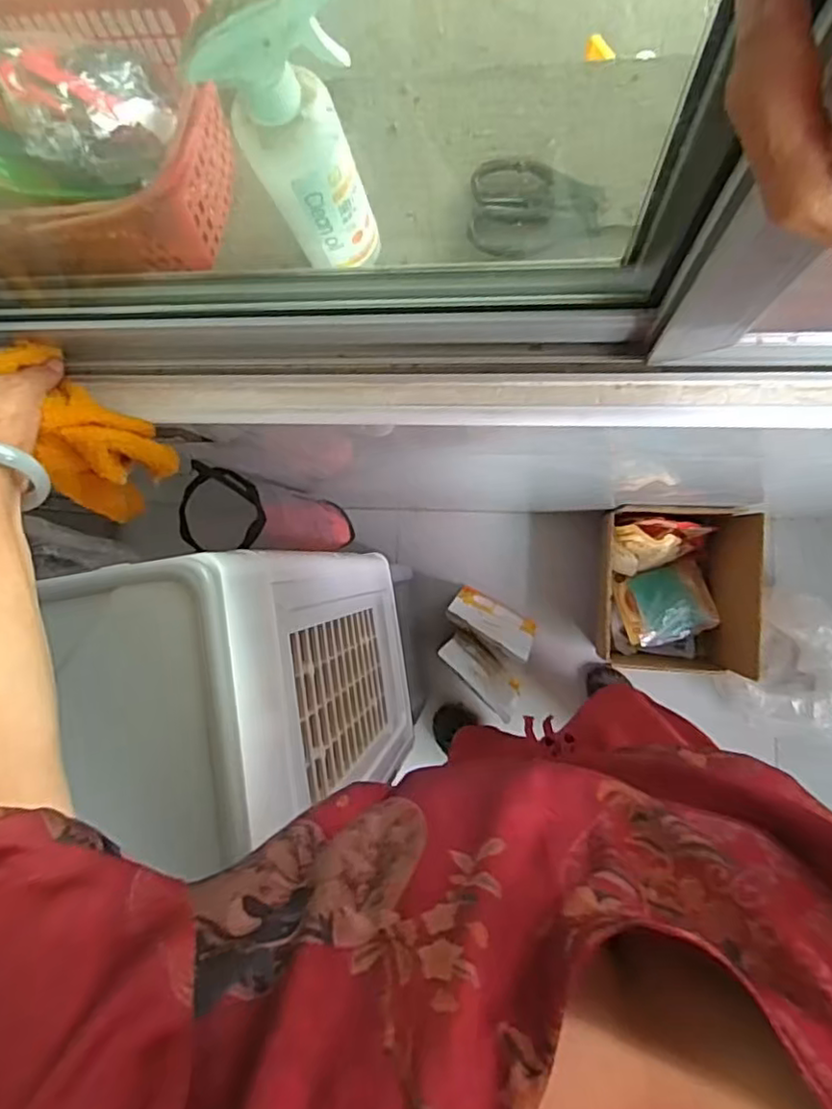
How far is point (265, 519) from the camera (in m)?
0.811
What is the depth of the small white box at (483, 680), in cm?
128.7
